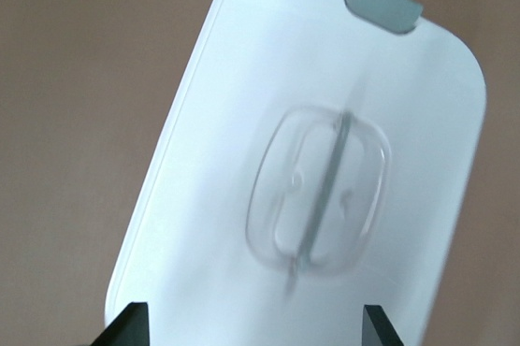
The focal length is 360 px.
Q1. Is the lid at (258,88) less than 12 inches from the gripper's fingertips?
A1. Yes.

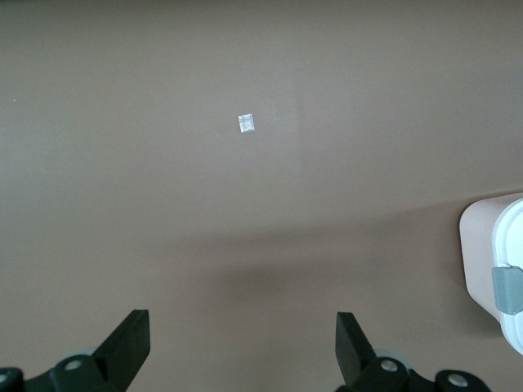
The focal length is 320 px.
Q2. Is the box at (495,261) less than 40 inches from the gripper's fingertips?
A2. Yes.

